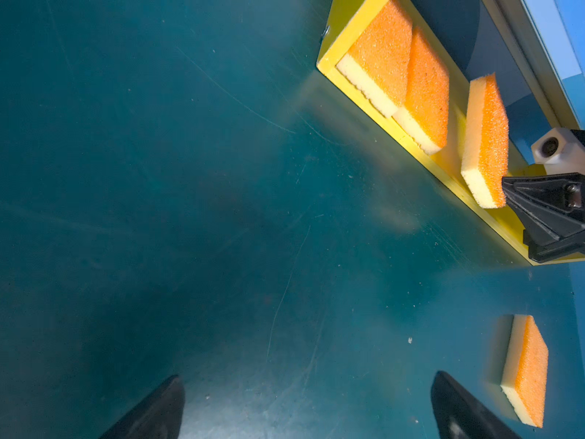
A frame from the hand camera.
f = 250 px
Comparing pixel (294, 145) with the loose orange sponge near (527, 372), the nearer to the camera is pixel (294, 145).
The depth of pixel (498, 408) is 262 millimetres.
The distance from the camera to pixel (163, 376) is 117 millimetres.
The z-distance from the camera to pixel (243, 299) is 144 millimetres.
